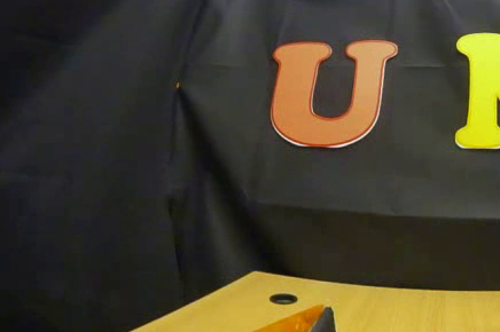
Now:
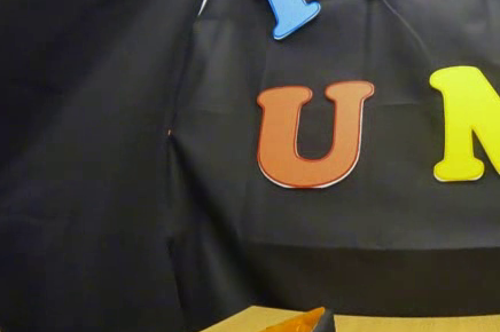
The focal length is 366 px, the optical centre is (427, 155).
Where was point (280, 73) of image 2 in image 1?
[299, 29]
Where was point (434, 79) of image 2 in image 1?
[460, 44]
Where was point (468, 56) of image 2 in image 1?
[497, 24]
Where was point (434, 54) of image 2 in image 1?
[462, 19]
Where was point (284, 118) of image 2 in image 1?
[301, 74]
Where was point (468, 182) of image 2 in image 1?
[490, 151]
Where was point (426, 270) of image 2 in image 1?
[439, 240]
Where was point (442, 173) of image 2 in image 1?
[463, 140]
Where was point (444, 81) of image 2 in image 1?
[471, 47]
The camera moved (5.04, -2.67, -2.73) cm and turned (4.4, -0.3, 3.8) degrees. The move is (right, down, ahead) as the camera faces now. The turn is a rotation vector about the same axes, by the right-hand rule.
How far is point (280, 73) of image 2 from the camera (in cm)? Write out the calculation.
Same point in image 1: (299, 29)
Lens distortion: too large to triangulate
Depth: about 92.0 cm
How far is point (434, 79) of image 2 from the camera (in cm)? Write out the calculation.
Same point in image 1: (460, 44)
Lens distortion: too large to triangulate
Depth: about 89.4 cm
